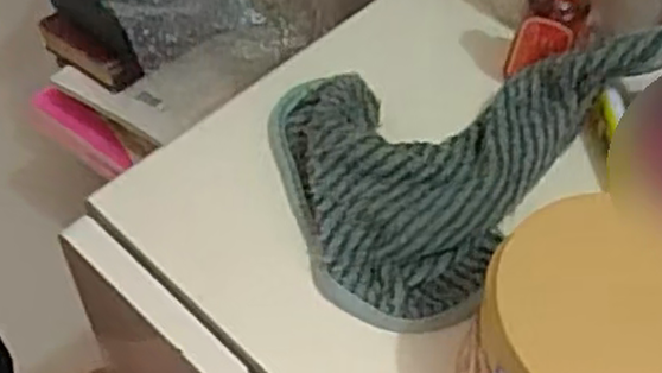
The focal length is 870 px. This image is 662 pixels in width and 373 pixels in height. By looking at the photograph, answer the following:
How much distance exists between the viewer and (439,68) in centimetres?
45.0

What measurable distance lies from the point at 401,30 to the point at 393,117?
7.0cm

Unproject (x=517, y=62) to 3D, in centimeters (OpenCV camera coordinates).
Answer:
(9.3, -6.1, 43.5)

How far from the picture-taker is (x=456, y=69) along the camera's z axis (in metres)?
0.451

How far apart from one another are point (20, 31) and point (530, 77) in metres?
0.731

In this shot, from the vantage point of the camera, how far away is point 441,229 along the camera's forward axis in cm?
37.5

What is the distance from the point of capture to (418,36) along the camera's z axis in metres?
0.468

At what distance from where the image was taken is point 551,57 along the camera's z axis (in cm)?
41.8

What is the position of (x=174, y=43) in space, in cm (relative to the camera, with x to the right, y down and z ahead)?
(-11.2, -10.2, 63.0)

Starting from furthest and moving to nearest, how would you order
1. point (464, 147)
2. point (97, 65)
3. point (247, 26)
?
point (97, 65), point (247, 26), point (464, 147)

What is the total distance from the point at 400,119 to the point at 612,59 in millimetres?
102

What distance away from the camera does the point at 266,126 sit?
424 mm

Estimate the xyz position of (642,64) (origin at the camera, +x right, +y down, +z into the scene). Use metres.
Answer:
(0.144, -0.056, 0.406)

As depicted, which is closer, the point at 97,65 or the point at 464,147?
the point at 464,147

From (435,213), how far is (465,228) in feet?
0.051

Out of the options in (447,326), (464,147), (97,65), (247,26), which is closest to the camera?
(447,326)

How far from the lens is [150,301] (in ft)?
1.223

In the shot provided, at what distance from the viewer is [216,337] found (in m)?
0.367

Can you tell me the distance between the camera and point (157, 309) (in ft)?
1.219

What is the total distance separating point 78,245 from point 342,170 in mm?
122

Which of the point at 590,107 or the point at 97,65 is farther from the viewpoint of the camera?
the point at 97,65

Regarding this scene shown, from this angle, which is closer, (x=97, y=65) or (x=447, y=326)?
(x=447, y=326)

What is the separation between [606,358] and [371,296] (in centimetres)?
11.3
